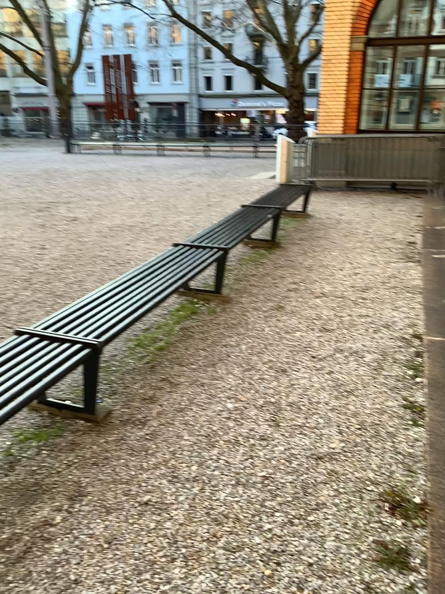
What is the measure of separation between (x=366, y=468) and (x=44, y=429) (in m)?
1.68

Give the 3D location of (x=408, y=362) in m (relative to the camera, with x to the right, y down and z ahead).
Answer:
(1.27, 0.49, 3.34)

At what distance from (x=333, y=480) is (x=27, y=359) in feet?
5.18

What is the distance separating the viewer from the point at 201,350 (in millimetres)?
3502

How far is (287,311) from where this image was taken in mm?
4176

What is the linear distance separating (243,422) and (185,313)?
5.26 feet

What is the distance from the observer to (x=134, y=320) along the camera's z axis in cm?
401

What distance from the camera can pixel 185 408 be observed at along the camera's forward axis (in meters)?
2.82

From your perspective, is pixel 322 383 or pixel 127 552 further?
pixel 322 383

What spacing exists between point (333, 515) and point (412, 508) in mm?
343

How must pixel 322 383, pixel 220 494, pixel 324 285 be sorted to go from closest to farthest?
pixel 220 494 → pixel 322 383 → pixel 324 285

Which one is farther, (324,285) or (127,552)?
(324,285)

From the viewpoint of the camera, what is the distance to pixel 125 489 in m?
2.20

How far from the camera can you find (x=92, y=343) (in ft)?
8.75

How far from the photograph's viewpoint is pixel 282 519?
6.67ft

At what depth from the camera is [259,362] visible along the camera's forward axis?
3.33 metres

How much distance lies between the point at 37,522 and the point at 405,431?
1.85m

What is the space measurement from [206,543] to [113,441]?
829mm

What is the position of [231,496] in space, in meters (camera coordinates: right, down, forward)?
(0.04, 0.90, 2.16)

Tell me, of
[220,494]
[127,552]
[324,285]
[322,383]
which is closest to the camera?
[127,552]

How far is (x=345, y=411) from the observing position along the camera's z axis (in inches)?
110

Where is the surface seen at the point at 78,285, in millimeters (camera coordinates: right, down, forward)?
(-1359, -48, 4676)
